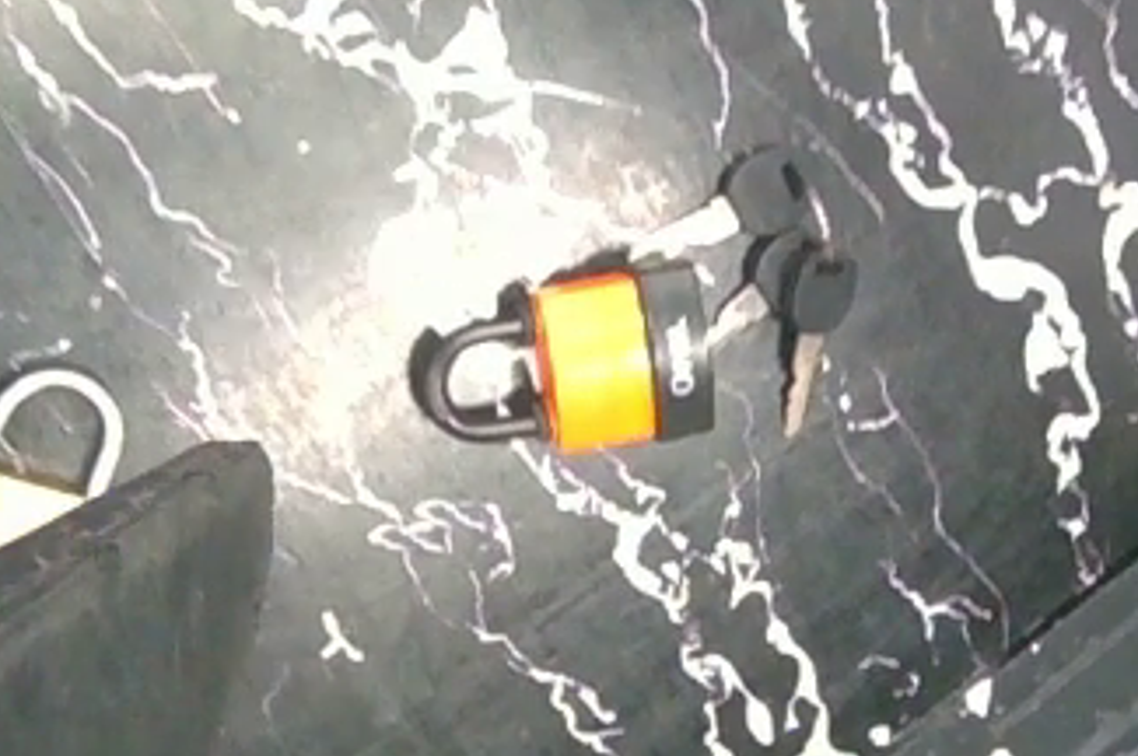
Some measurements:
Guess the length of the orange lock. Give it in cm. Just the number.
7.2
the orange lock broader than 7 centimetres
no
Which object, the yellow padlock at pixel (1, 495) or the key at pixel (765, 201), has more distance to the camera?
key
